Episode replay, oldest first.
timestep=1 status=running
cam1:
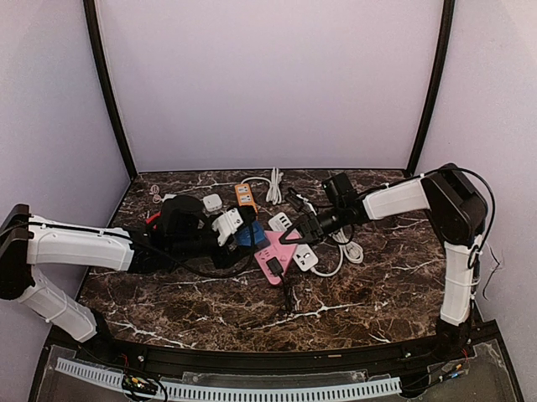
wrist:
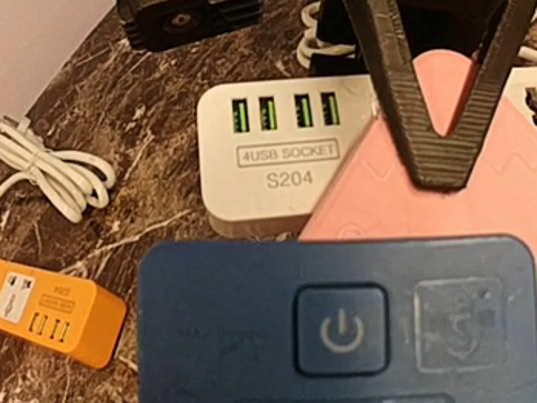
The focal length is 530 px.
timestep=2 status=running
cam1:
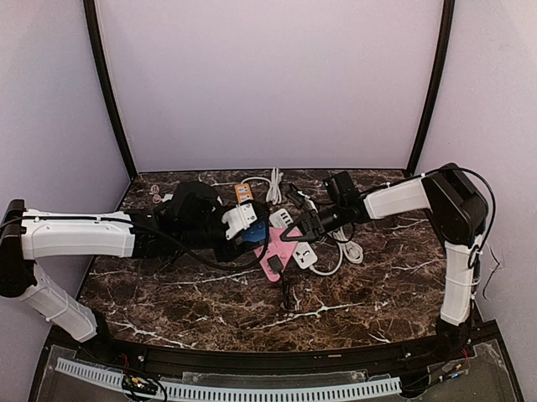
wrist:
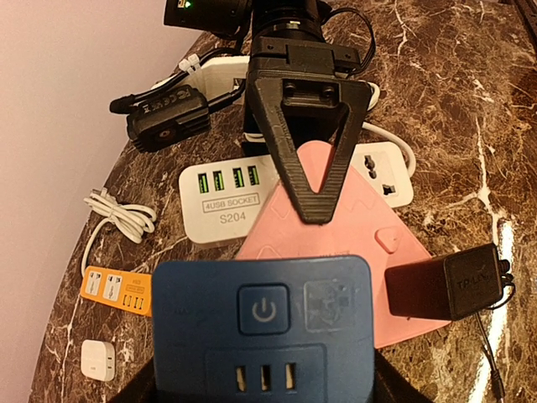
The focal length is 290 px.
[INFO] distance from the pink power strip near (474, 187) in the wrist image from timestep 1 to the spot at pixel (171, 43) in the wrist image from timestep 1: 12 centimetres.
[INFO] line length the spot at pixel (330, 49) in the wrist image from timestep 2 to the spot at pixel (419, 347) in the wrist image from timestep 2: 23 centimetres.
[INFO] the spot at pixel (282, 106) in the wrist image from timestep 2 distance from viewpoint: 14 centimetres.
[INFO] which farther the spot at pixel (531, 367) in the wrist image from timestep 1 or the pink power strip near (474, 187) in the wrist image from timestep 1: The pink power strip near (474, 187) in the wrist image from timestep 1.
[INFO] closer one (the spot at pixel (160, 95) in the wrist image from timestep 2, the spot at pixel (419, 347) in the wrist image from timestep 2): The spot at pixel (160, 95) in the wrist image from timestep 2.
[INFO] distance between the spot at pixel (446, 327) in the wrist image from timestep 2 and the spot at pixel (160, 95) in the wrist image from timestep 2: 28 centimetres.
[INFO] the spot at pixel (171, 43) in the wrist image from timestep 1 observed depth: 20 centimetres.
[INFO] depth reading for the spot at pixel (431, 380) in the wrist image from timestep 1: 6 centimetres.
